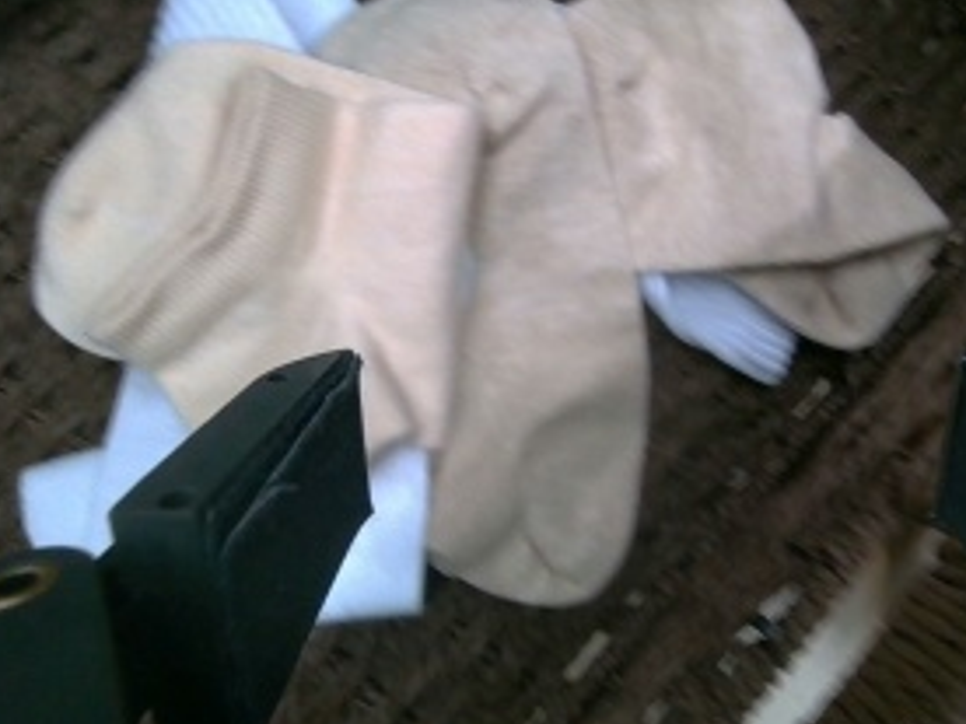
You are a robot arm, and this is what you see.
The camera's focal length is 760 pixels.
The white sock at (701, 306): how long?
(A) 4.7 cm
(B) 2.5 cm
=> A
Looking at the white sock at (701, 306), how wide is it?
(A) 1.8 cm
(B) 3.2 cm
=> A
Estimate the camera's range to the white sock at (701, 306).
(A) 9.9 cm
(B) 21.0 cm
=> B
